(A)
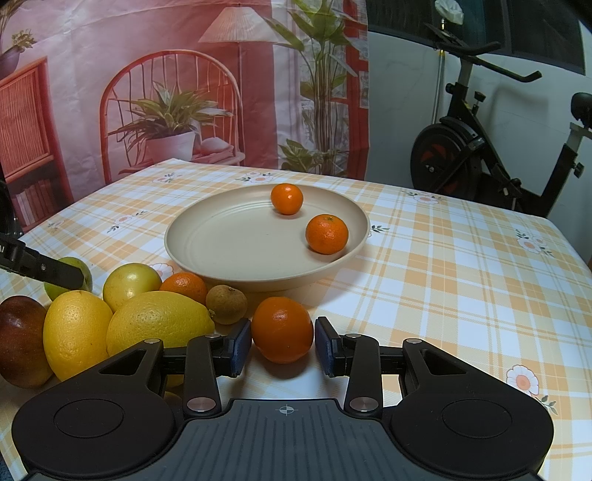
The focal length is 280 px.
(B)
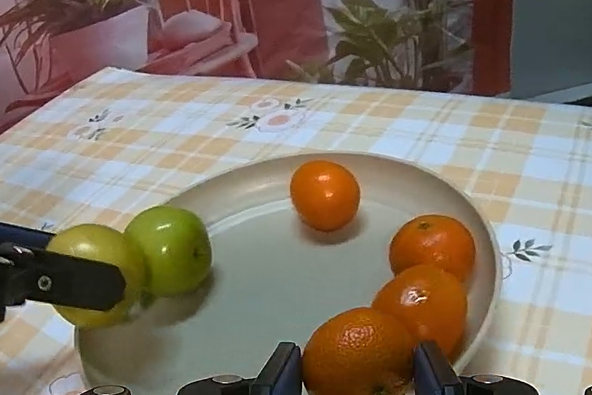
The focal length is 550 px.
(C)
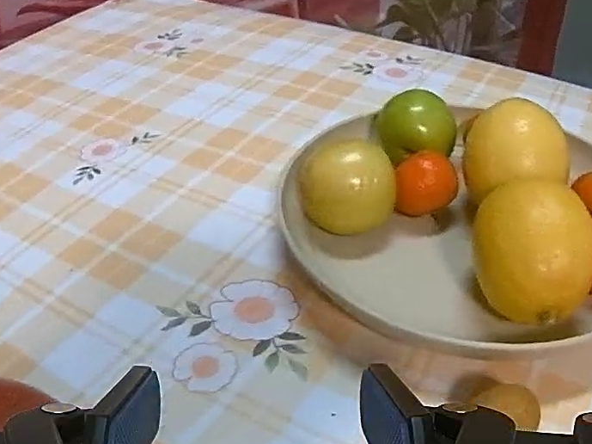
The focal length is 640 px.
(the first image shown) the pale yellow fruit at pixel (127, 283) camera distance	16.4 cm
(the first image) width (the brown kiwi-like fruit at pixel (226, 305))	2.8 cm
